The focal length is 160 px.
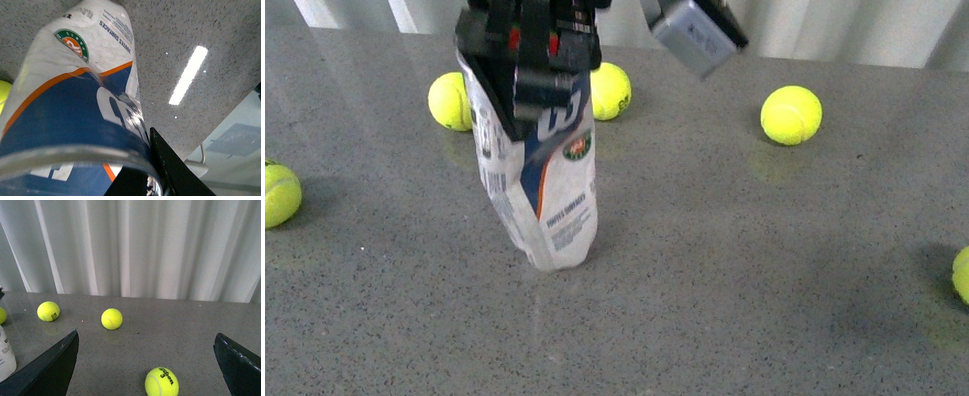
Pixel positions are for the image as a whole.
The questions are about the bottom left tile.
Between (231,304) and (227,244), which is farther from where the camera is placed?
(231,304)

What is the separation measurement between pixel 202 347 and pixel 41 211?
26.17 inches

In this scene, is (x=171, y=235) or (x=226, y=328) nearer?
(x=226, y=328)

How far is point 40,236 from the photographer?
2.011 feet

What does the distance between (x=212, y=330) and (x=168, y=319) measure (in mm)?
146

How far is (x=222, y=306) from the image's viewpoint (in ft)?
2.165

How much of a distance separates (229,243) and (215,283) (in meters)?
0.158

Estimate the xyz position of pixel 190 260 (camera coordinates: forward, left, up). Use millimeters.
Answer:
(648, -242, 159)

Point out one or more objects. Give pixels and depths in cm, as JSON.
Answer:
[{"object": "tennis can", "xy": [6, 357], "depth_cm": 35.8}, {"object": "ball", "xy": [161, 382], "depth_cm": 30.0}]

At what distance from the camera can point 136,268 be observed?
65.2 cm

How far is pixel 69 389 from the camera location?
34.7 cm

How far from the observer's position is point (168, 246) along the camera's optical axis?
602mm

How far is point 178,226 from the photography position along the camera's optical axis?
0.555m

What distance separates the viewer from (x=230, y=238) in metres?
0.571

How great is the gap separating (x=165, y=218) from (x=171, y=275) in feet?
0.699

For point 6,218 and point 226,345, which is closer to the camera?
point 226,345

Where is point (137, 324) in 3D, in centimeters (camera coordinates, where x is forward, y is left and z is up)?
(54.7, -2.3, -8.5)

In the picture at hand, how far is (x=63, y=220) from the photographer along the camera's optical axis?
22.90 inches
